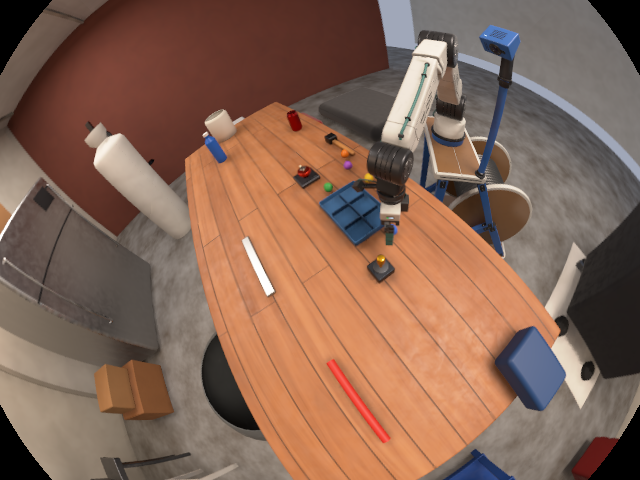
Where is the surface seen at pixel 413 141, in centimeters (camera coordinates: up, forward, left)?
(20.1, 38.3, -19.1)

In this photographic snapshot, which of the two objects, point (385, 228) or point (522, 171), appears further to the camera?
point (522, 171)

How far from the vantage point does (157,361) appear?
149.8 centimetres

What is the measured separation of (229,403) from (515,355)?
1035mm

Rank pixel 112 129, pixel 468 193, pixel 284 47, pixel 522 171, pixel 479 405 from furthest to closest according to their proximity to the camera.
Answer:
pixel 284 47
pixel 112 129
pixel 522 171
pixel 468 193
pixel 479 405

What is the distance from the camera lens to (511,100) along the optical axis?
227.7cm

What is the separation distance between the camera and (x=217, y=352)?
79.5 cm

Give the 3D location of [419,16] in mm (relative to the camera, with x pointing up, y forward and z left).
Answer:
(7891, 4089, -3513)

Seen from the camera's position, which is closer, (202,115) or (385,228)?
(385,228)

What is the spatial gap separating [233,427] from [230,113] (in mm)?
3898

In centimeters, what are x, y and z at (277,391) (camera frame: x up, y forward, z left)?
(-42.2, 49.3, 11.8)

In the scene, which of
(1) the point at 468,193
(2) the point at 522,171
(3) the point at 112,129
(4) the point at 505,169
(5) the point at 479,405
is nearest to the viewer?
(5) the point at 479,405

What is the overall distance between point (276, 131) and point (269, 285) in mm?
985

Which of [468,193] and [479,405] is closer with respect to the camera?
[479,405]

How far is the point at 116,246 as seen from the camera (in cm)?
165.7

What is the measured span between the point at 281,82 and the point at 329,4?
1828mm

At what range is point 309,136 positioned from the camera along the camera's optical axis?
107.2 cm

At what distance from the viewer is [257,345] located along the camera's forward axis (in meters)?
0.58

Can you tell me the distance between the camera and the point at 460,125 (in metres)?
0.74

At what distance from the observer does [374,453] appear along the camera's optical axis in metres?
0.34

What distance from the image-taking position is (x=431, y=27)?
4158 millimetres

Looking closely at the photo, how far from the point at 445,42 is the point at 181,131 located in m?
3.73

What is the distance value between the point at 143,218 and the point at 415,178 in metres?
4.14
